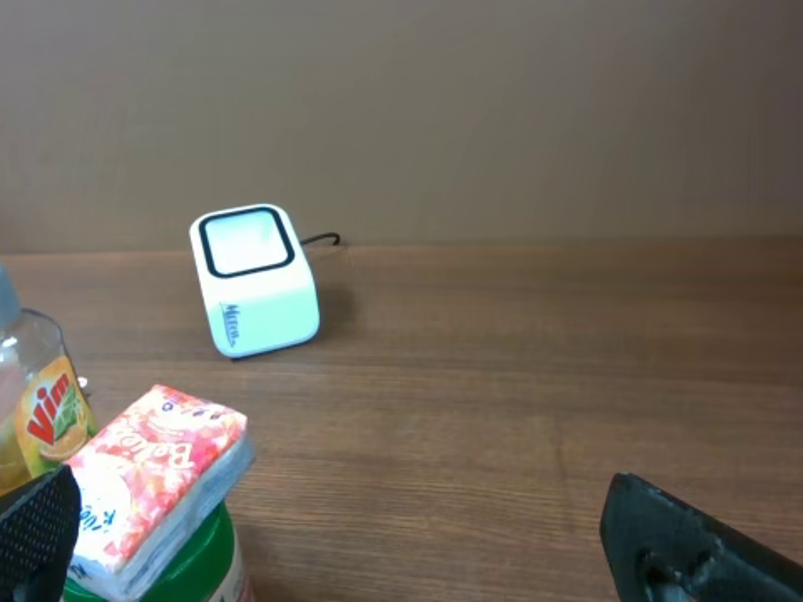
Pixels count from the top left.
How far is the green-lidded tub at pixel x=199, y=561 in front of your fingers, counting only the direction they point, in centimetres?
6.2 centimetres
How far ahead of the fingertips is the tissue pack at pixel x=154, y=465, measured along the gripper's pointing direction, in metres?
0.075 metres
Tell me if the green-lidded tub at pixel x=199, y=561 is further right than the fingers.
No
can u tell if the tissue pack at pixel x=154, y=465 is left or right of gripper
Left
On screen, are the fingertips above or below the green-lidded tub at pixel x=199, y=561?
Above
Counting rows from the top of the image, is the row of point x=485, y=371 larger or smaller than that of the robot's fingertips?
Smaller
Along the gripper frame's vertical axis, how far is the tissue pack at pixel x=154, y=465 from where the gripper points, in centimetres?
6.0 centimetres down
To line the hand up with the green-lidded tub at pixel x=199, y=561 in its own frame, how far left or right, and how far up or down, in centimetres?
5.0 centimetres left, then 9.1 centimetres down
